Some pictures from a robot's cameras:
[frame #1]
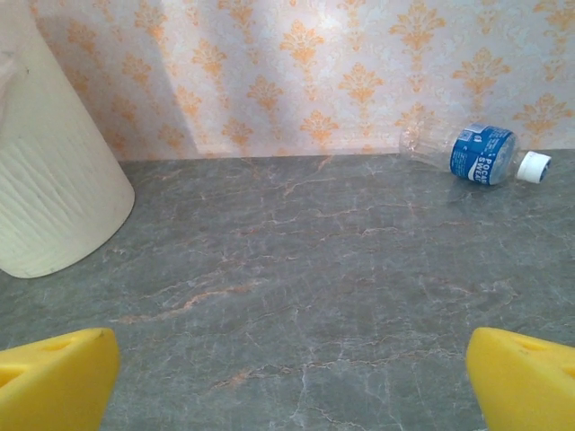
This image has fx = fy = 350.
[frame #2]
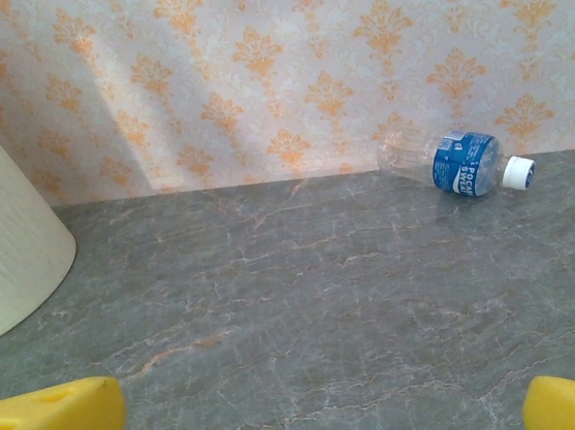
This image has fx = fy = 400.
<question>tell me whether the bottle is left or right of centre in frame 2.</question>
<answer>Right.</answer>
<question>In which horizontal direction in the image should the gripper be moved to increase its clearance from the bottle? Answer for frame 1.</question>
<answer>Left.</answer>
